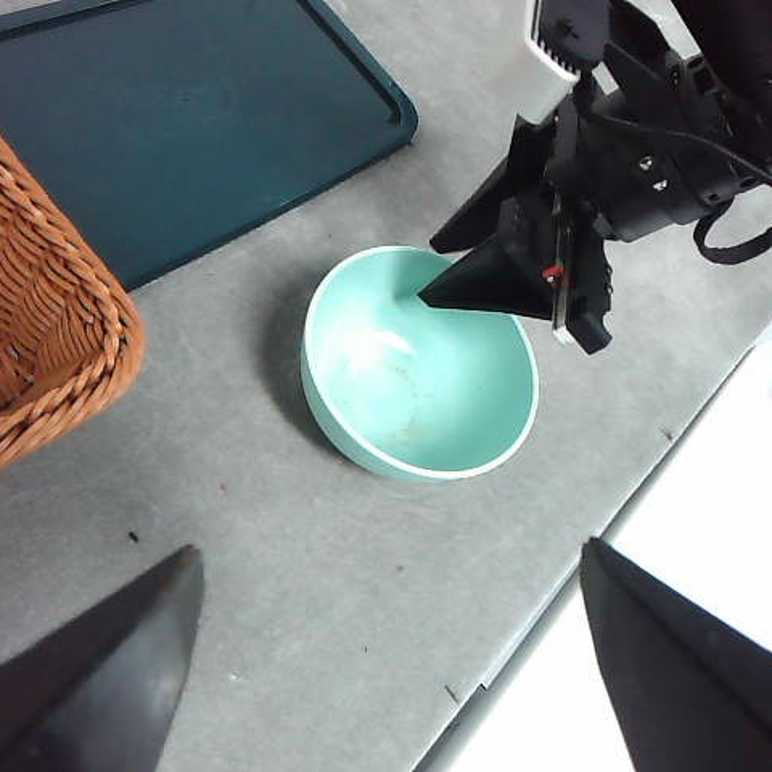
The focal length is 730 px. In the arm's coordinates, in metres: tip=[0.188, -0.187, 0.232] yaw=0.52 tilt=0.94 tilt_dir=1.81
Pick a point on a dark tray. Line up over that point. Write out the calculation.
Dark tray: at (160, 121)
Spot straight below the gripper: (218, 711)
Error right in the image ≈ -0.066 m
Error up in the image ≈ 0.290 m
Image right, in the arm's axes = (cos(yaw), sin(yaw)) = (cos(0.52), sin(0.52)) = (0.868, 0.497)
Image up, in the arm's axes = (-sin(yaw), cos(yaw)) = (-0.497, 0.868)
Move = error right × image right + error up × image up = -0.066 × (0.868, 0.497) + 0.290 × (-0.497, 0.868) = (-0.201, 0.219) m
Target = tip + move = (0.188, -0.187) + (-0.201, 0.219) = (-0.013, 0.032) m
Length of the move = √((-0.201)² + 0.219²) = 0.297 m
Lined up already (within 0.02 m)? 0.297 ≥ 0.02, so no
